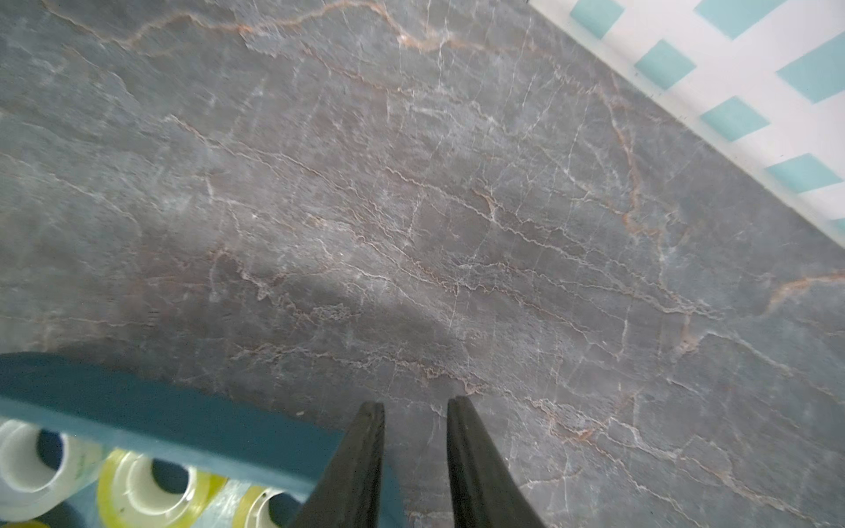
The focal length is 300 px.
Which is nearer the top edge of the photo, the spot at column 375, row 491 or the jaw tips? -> the jaw tips
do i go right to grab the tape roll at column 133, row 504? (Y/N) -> N
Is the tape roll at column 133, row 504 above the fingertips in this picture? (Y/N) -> N
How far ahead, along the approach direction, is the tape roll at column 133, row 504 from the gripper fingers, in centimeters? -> approximately 1.0 cm
